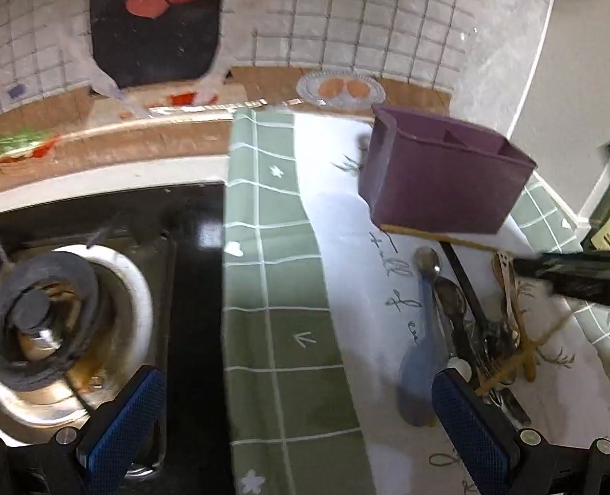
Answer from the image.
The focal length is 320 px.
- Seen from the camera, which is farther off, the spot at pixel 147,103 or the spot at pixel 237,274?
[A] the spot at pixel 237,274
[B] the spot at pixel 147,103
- [B]
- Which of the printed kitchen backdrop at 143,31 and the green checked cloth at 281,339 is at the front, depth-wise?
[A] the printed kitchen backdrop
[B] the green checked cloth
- [B]
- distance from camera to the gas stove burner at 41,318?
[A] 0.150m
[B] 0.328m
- [A]
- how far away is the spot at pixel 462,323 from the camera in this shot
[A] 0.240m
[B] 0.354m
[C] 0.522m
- [A]
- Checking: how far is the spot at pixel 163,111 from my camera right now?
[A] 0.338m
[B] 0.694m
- [A]
